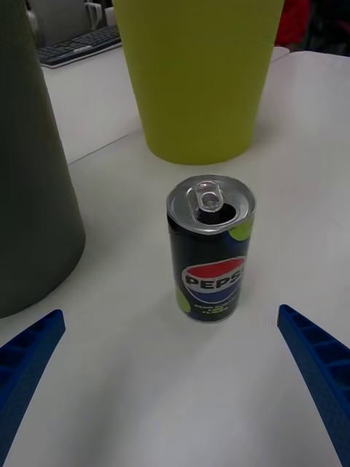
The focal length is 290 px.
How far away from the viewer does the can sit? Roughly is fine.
16 cm

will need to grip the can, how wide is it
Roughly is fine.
5 cm

